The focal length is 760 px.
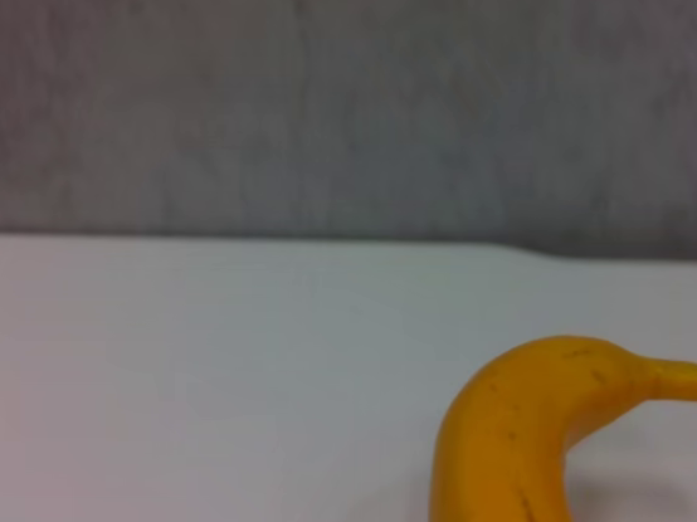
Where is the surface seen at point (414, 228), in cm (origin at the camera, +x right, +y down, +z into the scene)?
(4.6, -2.3, 53.6)

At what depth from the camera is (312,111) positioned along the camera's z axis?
0.505 m

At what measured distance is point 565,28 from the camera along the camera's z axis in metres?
0.476

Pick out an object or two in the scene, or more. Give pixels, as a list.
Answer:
- banana (517, 463)

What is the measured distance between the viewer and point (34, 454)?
32.2 centimetres

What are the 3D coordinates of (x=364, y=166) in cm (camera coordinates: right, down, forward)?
(1.1, -6.4, 51.9)

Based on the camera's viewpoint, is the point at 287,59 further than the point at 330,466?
Yes

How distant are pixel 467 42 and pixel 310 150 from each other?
4.82 inches

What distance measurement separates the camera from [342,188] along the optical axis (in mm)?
526

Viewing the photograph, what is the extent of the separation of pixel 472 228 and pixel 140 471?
30.0cm

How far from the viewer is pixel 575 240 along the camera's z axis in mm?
532

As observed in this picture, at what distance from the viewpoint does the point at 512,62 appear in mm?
486

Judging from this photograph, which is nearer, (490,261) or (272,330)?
(272,330)

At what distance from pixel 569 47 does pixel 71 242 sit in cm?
35.7

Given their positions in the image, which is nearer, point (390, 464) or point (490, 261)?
point (390, 464)

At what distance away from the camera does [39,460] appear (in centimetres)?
31.9

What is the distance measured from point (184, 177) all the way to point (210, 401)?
21.6 centimetres

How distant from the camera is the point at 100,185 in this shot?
21.06 inches
